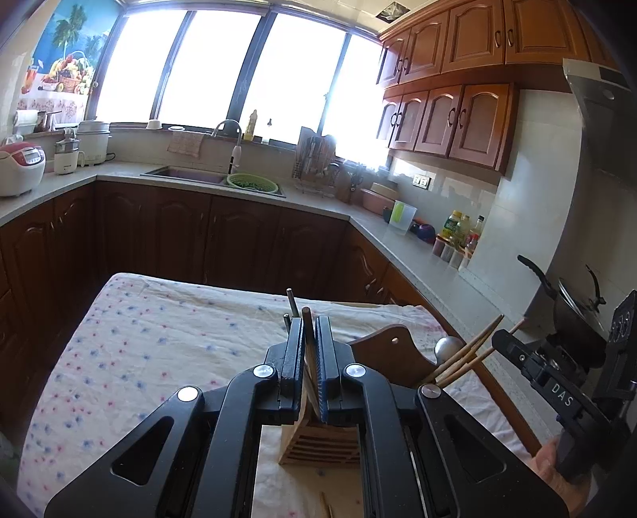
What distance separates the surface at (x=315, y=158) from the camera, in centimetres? 145.0
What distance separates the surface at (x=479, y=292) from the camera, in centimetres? 75.9
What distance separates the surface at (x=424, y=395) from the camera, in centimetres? 6.5
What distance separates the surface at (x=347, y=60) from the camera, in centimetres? 148.2
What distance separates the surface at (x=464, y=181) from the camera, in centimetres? 114.1
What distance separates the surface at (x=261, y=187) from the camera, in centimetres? 134.5
